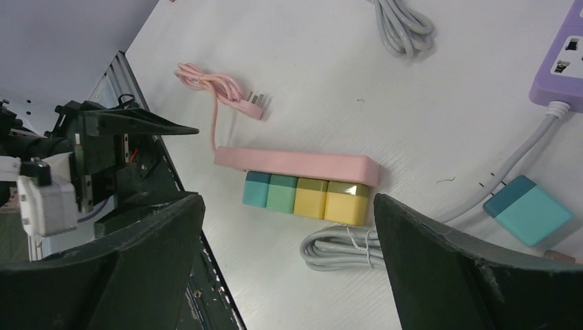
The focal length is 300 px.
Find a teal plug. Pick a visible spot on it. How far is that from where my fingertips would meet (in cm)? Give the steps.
Where the fingertips would meet: pixel (286, 199), depth ≈ 15.0 cm
Teal plug: pixel (523, 207), depth ≈ 23.6 cm
Forward = object depth - fingertip depth = 23.6 - 15.0 = 8.6 cm
Right of the fingertips ≈ 18.9 cm
Down from the fingertips ≈ 1.7 cm
Straight-line distance = √(forward² + right² + down²) = √(8.6² + 18.9² + 1.7²) = 20.8 cm
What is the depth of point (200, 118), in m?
0.532
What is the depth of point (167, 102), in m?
0.600
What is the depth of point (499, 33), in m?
0.296
